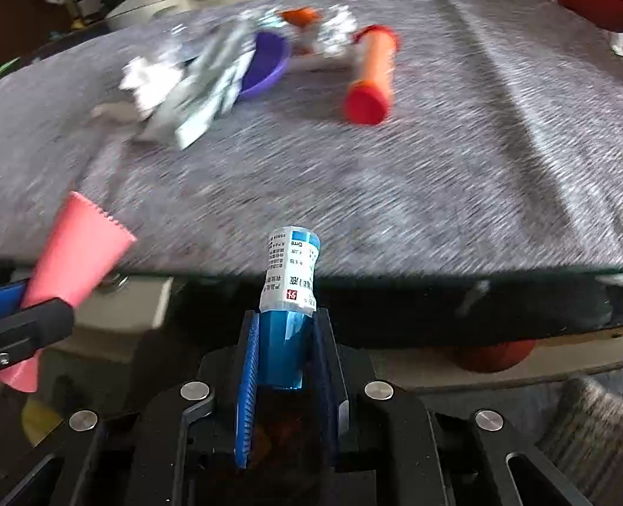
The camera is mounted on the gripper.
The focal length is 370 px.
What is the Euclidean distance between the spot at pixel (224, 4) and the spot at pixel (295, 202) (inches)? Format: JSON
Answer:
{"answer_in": 14.8}
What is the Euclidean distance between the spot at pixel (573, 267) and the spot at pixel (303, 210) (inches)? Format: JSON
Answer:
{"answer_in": 5.7}
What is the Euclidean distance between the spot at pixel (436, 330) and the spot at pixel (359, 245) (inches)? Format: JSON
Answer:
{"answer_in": 7.7}
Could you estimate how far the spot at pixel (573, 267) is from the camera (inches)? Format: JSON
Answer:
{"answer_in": 5.8}
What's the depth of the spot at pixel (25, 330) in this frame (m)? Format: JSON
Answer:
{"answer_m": 0.101}
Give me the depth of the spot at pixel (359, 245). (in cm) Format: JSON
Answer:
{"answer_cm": 17.1}
